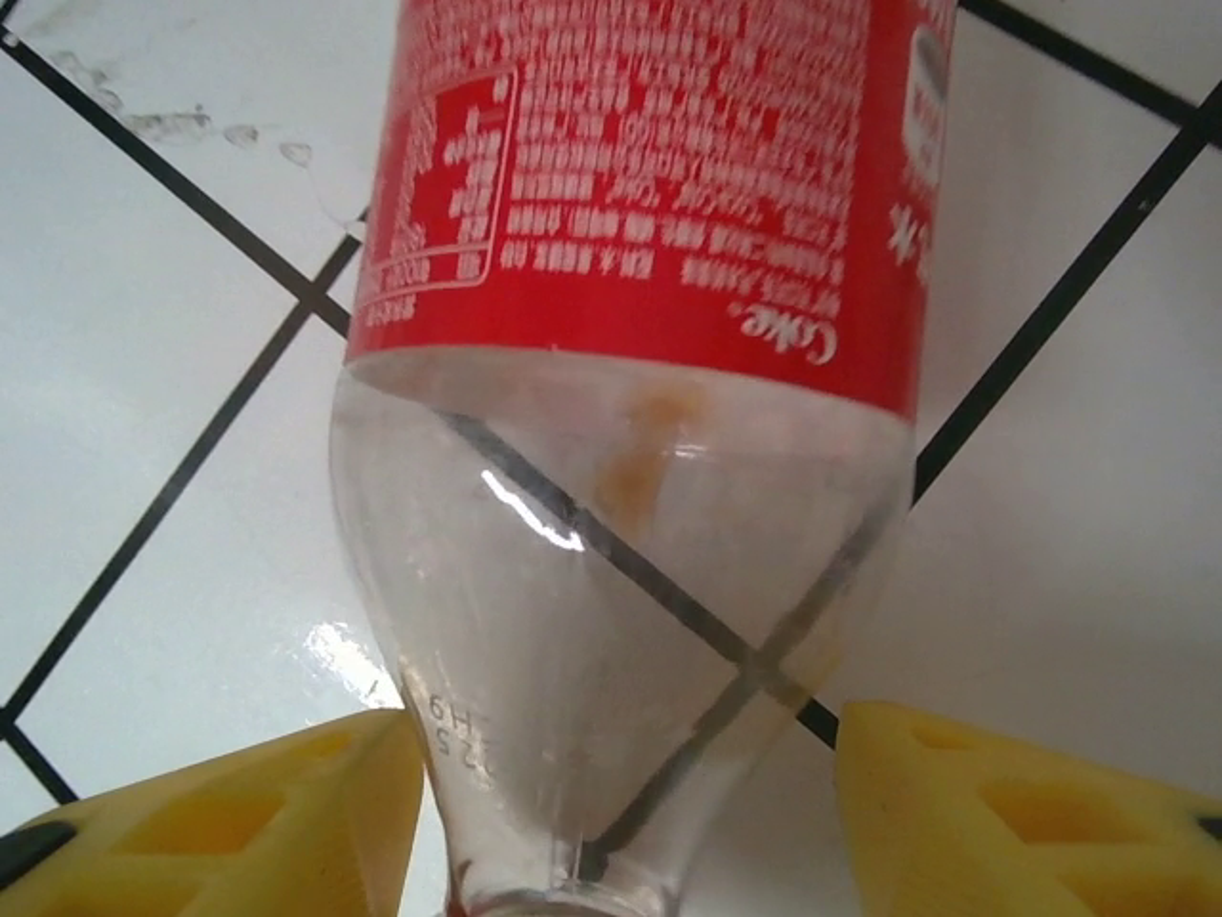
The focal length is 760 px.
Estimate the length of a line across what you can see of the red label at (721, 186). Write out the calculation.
Actual size ~ 5.2 cm
Endpoints: (382, 152), (933, 208)
Size in pixels = sqrt((933 - 382)**2 + (208 - 152)**2) = 554 px
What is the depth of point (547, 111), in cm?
6.0
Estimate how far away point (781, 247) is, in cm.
6.1
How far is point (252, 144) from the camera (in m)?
0.14
